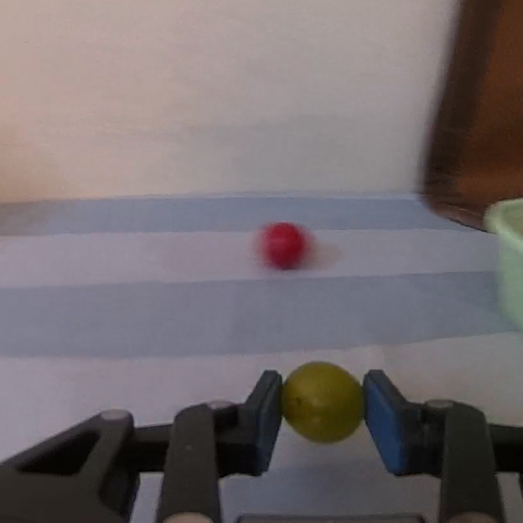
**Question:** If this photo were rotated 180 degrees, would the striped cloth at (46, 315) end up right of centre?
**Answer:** Yes.

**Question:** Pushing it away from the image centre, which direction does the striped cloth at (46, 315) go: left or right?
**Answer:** Left.

